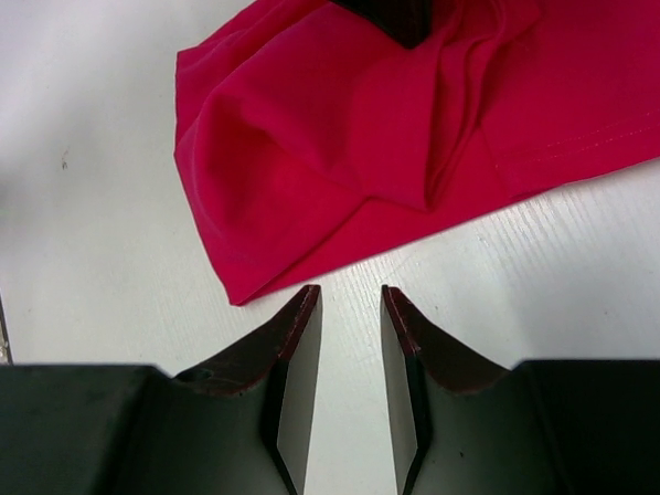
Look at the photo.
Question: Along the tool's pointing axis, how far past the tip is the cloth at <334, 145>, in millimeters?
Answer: 121 mm more.

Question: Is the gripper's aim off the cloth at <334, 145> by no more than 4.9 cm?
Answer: yes

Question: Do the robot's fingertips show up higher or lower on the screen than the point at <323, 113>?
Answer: The robot's fingertips are lower in the photo.

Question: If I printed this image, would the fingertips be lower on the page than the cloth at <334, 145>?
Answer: Yes.

